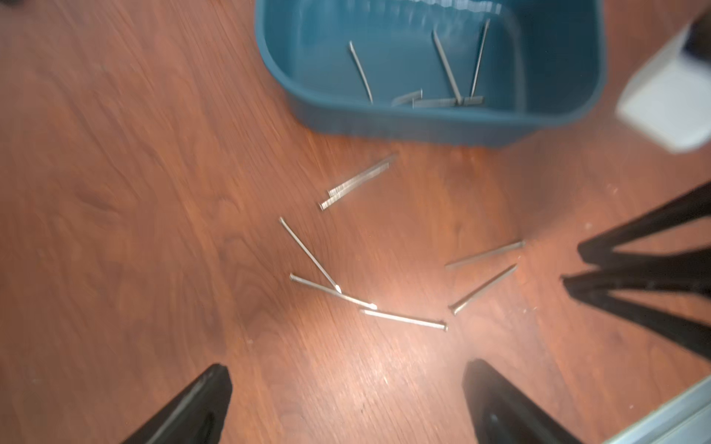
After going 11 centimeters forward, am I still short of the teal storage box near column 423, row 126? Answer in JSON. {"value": true}
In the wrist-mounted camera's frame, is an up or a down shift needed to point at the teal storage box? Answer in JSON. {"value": "up"}
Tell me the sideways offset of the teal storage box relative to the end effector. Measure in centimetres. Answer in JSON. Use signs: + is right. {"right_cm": 5.5}
